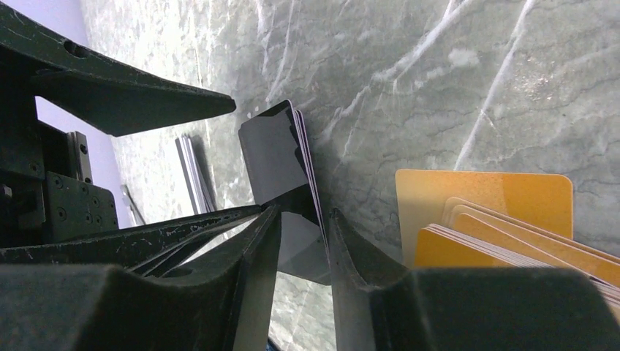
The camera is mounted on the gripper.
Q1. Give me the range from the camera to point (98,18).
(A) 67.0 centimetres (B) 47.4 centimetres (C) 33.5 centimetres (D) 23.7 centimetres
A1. (B) 47.4 centimetres

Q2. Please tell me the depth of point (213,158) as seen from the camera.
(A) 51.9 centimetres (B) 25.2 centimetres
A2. (B) 25.2 centimetres

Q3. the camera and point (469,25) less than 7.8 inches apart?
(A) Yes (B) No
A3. (A) Yes

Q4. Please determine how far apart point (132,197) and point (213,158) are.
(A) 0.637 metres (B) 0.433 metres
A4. (B) 0.433 metres

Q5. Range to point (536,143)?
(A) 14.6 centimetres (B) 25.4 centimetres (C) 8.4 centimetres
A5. (C) 8.4 centimetres

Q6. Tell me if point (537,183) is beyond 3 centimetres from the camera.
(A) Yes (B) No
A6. (A) Yes

